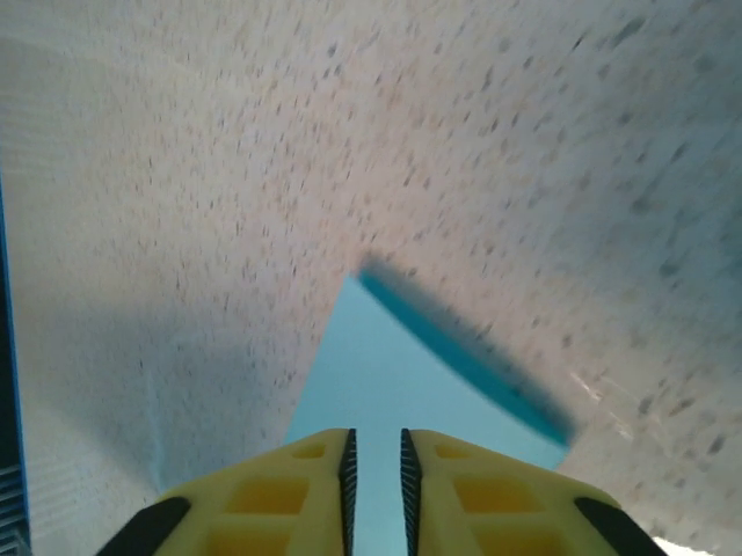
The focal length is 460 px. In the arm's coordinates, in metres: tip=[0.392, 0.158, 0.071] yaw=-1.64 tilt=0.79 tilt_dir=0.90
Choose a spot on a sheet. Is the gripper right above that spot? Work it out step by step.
Sheet: pixel (394, 382)
Where the gripper would land: (509, 385)
Offset right in the image ≈ -0.045 m
Offset up in the image ≈ -0.006 m
Image right, in the arm's axes = (cos(yaw), sin(yaw)) = (cos(-1.64), sin(-1.64)) = (-0.069, -0.998)
Image up, in the arm's axes = (-sin(yaw), cos(yaw)) = (0.998, -0.069)
Move = offset right · image right + offset up · image up = -0.045 · (-0.069, -0.998) + (-0.006) · (0.998, -0.069) = (-0.003, 0.045) m
Goal = tip + move = (0.392, 0.158) + (-0.003, 0.045) = (0.389, 0.203) m
Length of the move = √((-0.003)² + 0.045²) = 0.045 m
Lined up (within 0.02 m)? 0.045 ≥ 0.02, so no
